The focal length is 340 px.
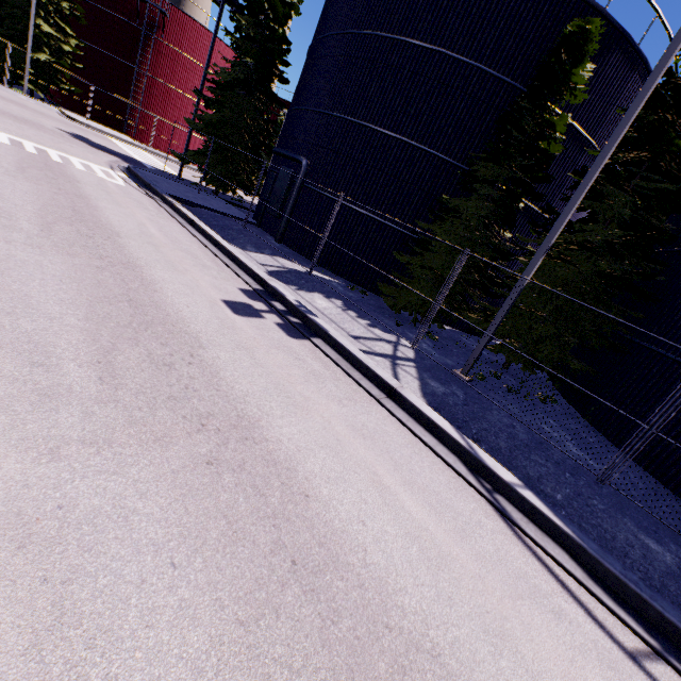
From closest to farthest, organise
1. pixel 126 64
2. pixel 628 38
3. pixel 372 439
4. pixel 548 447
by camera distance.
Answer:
1. pixel 372 439
2. pixel 548 447
3. pixel 628 38
4. pixel 126 64

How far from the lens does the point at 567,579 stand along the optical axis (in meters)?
4.28

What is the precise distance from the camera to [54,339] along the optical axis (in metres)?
4.16

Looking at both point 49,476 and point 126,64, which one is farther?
point 126,64

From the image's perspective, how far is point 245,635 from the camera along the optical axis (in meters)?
2.37

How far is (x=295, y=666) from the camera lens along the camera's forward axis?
233 cm

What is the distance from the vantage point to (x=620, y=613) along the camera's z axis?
404 centimetres

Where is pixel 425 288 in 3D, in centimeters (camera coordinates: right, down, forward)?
(299, -183, 1205)

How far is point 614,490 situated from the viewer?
7164 mm

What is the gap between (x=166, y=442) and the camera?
3525 millimetres

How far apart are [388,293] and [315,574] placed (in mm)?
11775

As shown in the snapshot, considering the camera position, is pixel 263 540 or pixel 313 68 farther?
pixel 313 68

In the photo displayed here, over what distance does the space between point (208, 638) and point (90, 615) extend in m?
0.74

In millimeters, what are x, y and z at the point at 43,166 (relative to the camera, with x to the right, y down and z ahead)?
(-9656, -5648, 11055)

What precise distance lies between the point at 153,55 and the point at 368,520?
44211 mm

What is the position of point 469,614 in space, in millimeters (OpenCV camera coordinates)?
(1236, 2620, 3256)

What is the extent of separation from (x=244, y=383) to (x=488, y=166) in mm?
11089

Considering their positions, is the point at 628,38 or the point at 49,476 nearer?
the point at 49,476

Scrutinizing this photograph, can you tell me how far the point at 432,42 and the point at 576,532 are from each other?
1586 cm

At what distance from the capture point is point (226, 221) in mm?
15789

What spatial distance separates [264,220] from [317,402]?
15.2m

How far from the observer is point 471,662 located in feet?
9.40

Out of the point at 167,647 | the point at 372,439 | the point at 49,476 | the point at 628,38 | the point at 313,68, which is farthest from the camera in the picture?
the point at 313,68
